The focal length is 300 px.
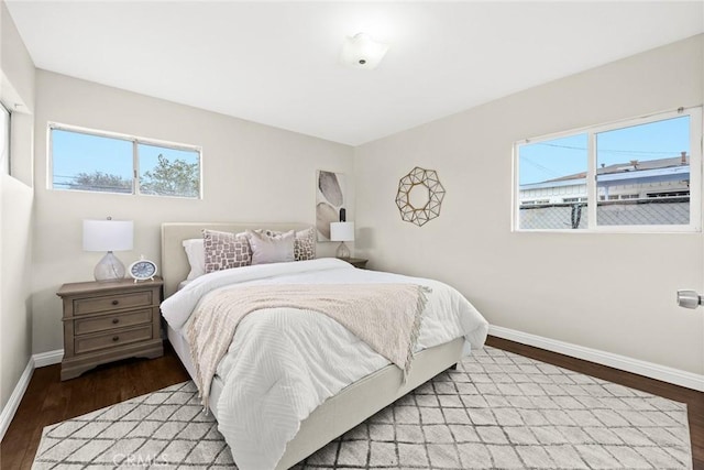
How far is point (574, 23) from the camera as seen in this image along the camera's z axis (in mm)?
1968

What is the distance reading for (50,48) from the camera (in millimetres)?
2182

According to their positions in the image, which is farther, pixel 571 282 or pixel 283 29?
pixel 571 282

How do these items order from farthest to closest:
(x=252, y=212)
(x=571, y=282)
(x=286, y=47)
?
(x=252, y=212), (x=571, y=282), (x=286, y=47)

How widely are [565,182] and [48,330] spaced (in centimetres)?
467

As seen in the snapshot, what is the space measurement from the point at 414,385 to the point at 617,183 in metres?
2.33

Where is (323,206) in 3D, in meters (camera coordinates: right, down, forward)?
(-0.40, -0.41, 4.34)

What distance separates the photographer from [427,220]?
374cm

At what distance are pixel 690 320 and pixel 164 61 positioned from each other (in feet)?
14.1

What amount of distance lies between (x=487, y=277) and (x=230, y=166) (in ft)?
10.2

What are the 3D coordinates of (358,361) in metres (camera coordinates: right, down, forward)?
(0.03, 0.66, 1.57)

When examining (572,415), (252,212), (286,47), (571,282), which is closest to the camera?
(572,415)

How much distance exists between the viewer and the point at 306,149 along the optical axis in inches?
164

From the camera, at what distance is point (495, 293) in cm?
314

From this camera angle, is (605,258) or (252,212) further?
(252,212)

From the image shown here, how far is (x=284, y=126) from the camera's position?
12.5 feet

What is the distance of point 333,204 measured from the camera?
4453 mm

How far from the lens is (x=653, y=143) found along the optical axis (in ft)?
7.60

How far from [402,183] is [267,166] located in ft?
5.73

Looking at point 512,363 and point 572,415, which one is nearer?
point 572,415

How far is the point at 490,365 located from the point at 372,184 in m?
2.82

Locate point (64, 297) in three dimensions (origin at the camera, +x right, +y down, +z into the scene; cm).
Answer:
(-208, 45, 219)

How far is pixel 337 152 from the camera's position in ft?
14.8
